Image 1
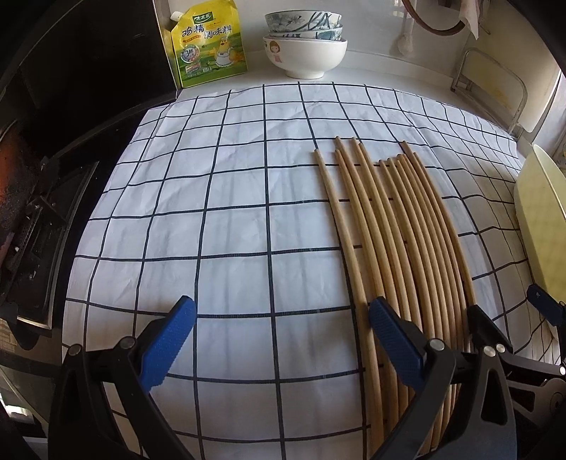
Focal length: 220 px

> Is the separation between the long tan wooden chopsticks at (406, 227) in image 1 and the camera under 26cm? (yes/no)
yes
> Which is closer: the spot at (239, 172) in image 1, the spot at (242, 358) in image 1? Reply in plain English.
Comparing the spot at (239, 172) in image 1 and the spot at (242, 358) in image 1, the smaller distance from the camera belongs to the spot at (242, 358) in image 1.
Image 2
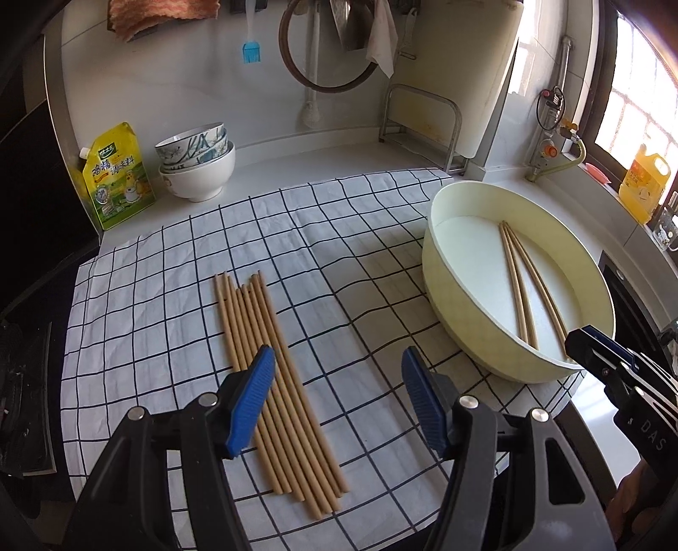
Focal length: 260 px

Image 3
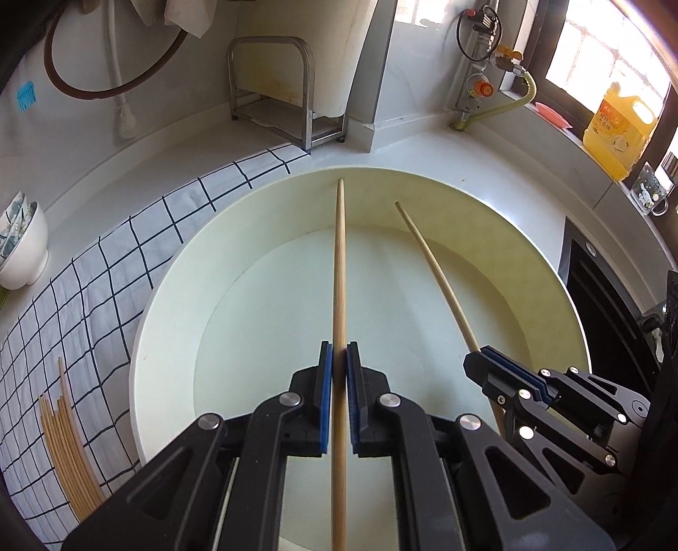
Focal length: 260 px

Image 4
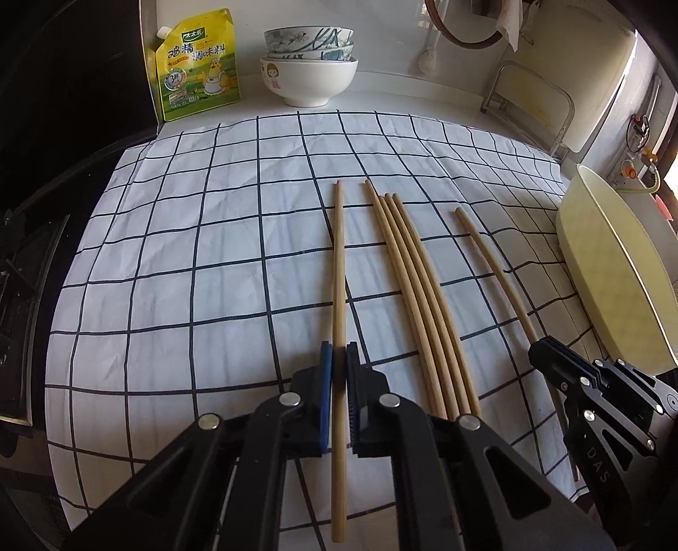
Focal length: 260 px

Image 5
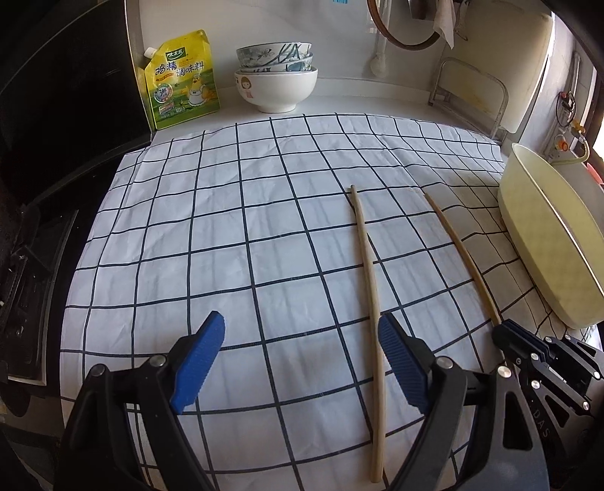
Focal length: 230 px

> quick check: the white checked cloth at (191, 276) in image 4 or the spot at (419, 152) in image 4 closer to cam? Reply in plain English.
Between the white checked cloth at (191, 276) in image 4 and the spot at (419, 152) in image 4, the one closer to the camera is the white checked cloth at (191, 276) in image 4.
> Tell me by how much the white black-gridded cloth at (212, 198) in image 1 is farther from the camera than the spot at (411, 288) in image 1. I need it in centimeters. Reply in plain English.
The offset in depth of the white black-gridded cloth at (212, 198) in image 1 relative to the spot at (411, 288) in image 1 is 4.1cm.
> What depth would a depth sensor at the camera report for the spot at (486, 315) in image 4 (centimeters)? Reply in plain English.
The spot at (486, 315) in image 4 is at a depth of 15.2cm.
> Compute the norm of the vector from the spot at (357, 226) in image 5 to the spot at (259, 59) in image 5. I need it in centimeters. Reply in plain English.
The estimated distance from the spot at (259, 59) in image 5 to the spot at (357, 226) in image 5 is 26.8cm.
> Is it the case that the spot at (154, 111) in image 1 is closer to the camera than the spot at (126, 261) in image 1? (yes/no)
no
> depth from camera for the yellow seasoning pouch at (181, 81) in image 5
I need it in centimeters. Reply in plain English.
The photo places the yellow seasoning pouch at (181, 81) in image 5 at a depth of 27.8cm.
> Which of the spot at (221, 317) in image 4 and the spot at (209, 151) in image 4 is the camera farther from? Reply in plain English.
Measured from the camera, the farther of the spot at (221, 317) in image 4 and the spot at (209, 151) in image 4 is the spot at (209, 151) in image 4.
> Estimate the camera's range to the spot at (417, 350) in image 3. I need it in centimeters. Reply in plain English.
From the lens, the spot at (417, 350) in image 3 is about 16.9cm away.
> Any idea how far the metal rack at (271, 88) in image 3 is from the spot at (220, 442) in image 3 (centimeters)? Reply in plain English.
distance from the metal rack at (271, 88) in image 3 to the spot at (220, 442) in image 3 is roughly 40.1cm
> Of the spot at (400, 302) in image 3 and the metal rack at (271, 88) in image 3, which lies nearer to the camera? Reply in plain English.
Of the spot at (400, 302) in image 3 and the metal rack at (271, 88) in image 3, the shallower in depth is the spot at (400, 302) in image 3.
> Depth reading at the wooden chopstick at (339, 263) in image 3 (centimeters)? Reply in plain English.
Measured from the camera, the wooden chopstick at (339, 263) in image 3 is 15.0cm away.
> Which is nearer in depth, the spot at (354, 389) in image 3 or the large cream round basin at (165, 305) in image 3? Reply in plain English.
Out of the spot at (354, 389) in image 3 and the large cream round basin at (165, 305) in image 3, closest to the camera is the spot at (354, 389) in image 3.
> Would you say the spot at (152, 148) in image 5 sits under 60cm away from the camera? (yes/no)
yes
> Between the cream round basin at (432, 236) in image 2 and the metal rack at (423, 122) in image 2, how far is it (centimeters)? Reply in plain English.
The cream round basin at (432, 236) in image 2 lies at a distance from the metal rack at (423, 122) in image 2 of about 39.2cm.
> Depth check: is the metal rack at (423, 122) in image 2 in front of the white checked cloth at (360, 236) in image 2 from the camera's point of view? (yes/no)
no
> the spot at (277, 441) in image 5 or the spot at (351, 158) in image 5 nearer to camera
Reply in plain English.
Checking the spot at (277, 441) in image 5 against the spot at (351, 158) in image 5, the one with less depth is the spot at (277, 441) in image 5.
